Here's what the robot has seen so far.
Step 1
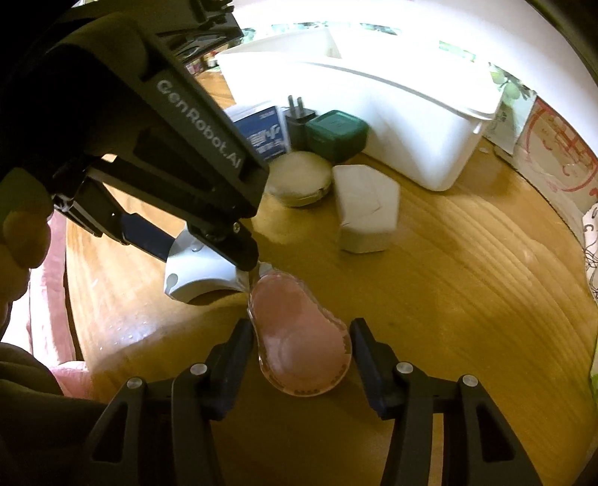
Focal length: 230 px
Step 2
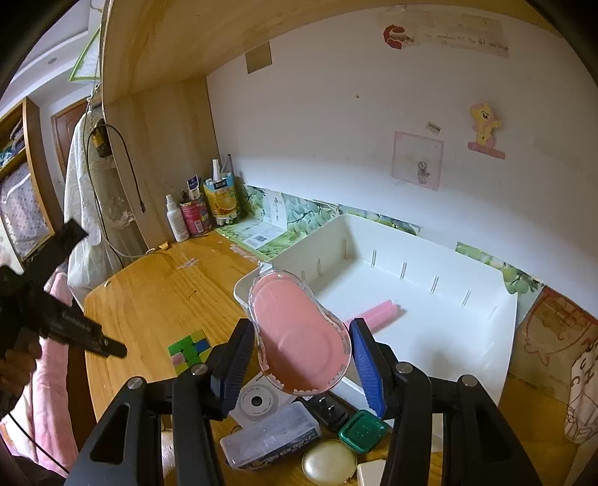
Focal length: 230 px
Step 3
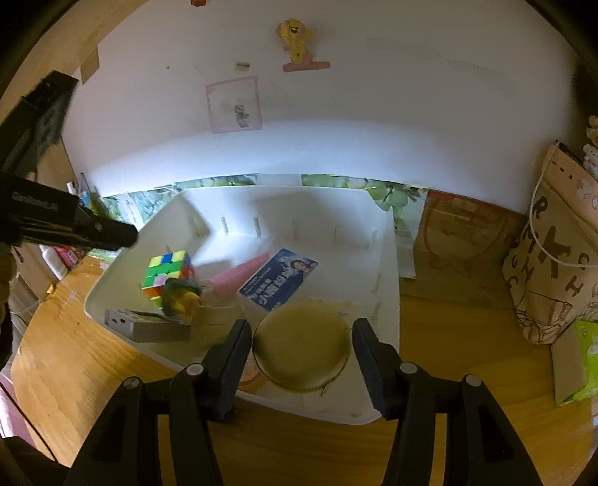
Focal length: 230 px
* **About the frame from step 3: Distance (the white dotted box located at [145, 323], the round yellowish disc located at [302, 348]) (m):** 0.158
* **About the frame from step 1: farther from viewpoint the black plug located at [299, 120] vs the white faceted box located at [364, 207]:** black plug
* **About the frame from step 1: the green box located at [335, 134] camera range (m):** 0.144
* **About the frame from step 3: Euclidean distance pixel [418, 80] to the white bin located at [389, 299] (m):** 0.220
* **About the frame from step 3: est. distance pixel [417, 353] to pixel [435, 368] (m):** 0.025
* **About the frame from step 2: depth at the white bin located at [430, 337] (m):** 0.274
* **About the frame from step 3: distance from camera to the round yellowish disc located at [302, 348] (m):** 0.093
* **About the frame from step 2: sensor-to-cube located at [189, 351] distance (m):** 0.236
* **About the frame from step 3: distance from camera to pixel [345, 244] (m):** 0.310
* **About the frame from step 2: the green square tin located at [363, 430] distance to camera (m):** 0.164
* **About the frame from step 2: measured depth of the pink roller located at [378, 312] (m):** 0.297
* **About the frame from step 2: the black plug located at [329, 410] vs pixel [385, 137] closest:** black plug located at [329, 410]
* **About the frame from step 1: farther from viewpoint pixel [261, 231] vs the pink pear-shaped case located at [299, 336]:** pixel [261, 231]
